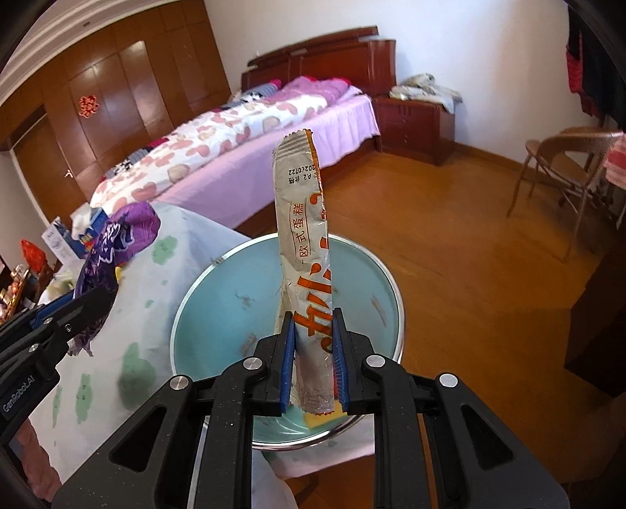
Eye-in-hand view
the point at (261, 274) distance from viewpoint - 30.3 cm.
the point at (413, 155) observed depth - 155.7 cm.
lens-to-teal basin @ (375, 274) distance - 22.0 cm.
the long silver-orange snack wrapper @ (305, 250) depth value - 11.0 cm.
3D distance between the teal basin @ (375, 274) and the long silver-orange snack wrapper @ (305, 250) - 12.9 cm.
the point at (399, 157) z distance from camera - 163.5 cm.
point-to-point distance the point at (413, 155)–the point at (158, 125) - 320.1 cm.
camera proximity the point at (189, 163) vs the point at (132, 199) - The point at (132, 199).
